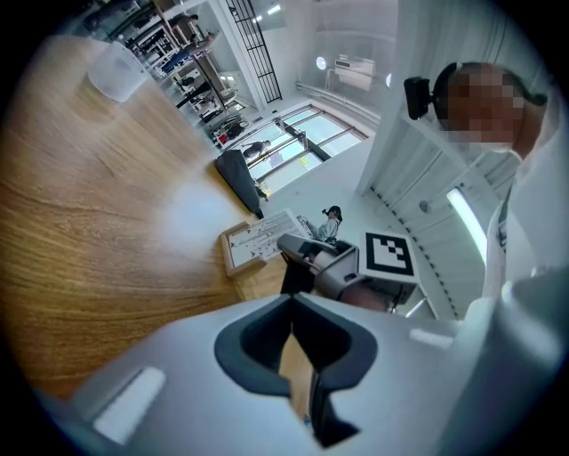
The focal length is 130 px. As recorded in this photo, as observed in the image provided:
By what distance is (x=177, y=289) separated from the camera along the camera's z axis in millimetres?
105

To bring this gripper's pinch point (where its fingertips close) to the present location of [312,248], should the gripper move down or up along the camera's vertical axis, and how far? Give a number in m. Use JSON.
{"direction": "up", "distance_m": 0.026}

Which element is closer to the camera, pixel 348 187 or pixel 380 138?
pixel 380 138

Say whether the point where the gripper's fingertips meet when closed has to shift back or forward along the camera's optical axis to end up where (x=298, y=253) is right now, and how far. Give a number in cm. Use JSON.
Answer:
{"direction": "forward", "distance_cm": 6.5}

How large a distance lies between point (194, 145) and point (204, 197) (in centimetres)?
28.9

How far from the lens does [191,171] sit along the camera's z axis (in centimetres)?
27.7

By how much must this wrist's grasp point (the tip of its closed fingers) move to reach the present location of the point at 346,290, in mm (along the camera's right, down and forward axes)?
(47, 5, 2)

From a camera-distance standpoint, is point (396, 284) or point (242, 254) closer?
point (396, 284)

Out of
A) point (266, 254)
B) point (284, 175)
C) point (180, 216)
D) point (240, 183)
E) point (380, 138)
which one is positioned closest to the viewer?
point (180, 216)

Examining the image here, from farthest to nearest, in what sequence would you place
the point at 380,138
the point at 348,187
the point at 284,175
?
1. the point at 284,175
2. the point at 348,187
3. the point at 380,138

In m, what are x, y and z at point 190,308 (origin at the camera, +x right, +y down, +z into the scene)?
(-0.096, 0.080, 0.104)

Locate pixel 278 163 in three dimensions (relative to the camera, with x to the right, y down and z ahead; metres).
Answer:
(-0.244, -1.840, 3.589)

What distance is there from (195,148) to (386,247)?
583mm

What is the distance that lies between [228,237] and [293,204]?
108.86 inches

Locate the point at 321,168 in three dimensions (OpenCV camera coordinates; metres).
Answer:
(0.832, -1.453, 3.072)

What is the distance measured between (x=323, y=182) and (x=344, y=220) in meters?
1.017

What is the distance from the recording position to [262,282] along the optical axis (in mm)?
300

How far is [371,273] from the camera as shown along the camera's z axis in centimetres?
10.6

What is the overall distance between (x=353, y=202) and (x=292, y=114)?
428.5cm

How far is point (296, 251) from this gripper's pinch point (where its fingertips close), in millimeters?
72

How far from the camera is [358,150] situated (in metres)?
3.010

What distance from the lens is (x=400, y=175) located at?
5.775 feet

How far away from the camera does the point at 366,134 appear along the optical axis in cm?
330.1

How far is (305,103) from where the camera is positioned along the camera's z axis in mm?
4146

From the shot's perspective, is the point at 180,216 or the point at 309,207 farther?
the point at 309,207

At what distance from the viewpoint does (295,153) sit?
364.8cm

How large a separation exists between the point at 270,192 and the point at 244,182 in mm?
2972
